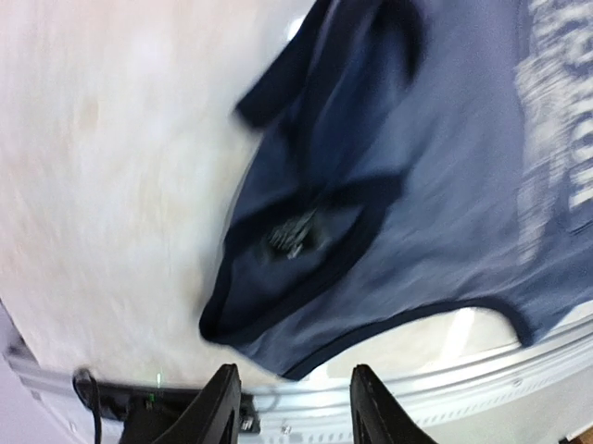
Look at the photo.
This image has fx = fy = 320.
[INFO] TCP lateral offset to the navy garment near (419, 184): Right 76 mm.
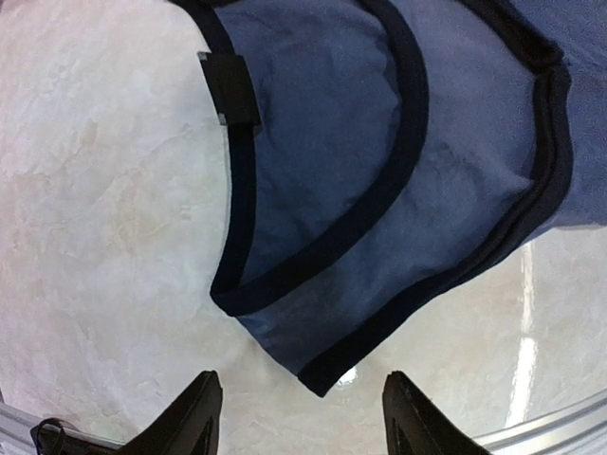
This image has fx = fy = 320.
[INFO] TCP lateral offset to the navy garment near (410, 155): Right 60 mm.
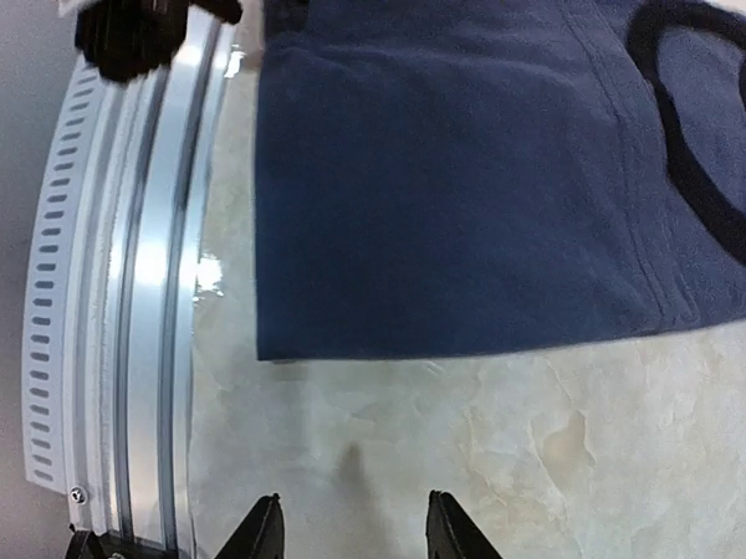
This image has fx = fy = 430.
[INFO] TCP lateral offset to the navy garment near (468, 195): Right 57 mm.
